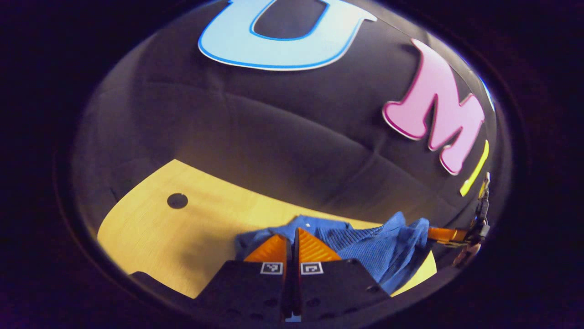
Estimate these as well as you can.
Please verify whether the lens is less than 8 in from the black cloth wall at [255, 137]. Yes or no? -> no
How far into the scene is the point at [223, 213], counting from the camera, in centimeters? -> 30.9 cm.
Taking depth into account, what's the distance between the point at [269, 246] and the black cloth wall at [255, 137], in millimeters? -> They're about 237 mm apart.
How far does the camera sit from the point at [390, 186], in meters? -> Its depth is about 0.336 m.
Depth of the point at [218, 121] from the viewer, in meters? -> The camera is 0.266 m from the point at [218, 121].
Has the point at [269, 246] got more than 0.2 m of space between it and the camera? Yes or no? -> no
